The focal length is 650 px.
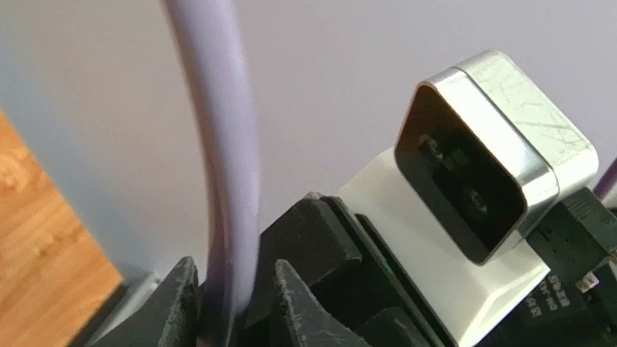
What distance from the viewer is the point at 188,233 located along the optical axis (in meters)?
0.74

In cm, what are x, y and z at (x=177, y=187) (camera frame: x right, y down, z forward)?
(-14.9, 1.6, 72.2)

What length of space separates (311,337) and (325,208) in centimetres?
8.1

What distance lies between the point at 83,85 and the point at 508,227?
614 mm

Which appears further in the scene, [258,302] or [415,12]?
[415,12]

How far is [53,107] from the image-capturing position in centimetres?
70.4

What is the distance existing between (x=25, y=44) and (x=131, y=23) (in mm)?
128

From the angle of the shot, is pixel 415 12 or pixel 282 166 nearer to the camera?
pixel 415 12

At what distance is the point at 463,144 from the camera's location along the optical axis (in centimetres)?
16.4

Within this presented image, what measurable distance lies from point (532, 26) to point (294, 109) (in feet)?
0.76

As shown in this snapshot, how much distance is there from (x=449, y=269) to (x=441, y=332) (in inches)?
0.69

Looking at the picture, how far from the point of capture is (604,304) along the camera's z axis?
8.64 inches

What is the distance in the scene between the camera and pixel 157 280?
780mm

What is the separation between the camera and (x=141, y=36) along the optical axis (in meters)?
0.66

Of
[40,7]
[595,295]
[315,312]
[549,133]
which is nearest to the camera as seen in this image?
[315,312]

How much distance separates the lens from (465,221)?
0.585ft

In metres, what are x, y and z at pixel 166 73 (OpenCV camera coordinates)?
(-0.150, -0.105, 0.673)

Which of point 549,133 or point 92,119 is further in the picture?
point 92,119

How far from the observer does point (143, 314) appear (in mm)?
106

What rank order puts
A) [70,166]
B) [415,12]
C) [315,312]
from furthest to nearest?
[70,166], [415,12], [315,312]

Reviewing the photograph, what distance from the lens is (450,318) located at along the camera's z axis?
181 mm

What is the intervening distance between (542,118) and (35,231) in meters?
0.61

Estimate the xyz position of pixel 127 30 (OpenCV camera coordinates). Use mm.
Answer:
(-189, -148, 662)
